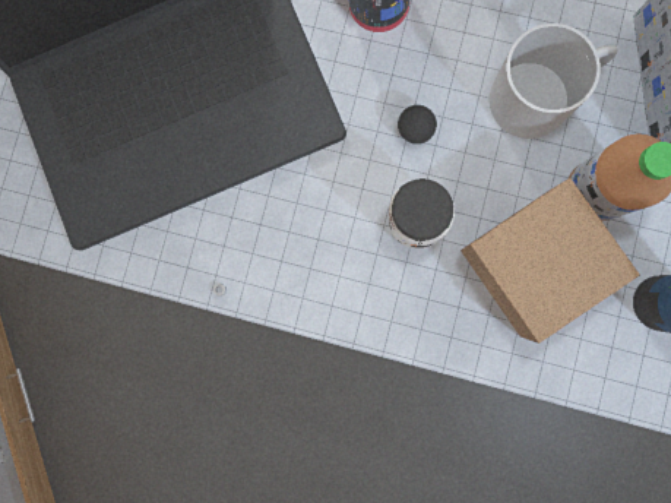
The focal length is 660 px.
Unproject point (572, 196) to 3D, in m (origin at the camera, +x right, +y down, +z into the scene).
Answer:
(0.228, -0.053, 0.633)

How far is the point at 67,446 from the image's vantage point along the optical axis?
5.300ft

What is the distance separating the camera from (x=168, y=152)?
746 millimetres

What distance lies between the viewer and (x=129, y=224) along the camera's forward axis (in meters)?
0.745

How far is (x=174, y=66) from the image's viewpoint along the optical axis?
750mm

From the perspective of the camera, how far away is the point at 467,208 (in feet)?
2.393

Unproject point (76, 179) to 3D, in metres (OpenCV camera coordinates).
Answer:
(-0.291, -0.082, 0.752)

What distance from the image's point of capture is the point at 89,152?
752 millimetres

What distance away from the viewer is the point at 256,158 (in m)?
0.738

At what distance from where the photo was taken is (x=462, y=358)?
2.364ft

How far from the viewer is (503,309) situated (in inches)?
27.60
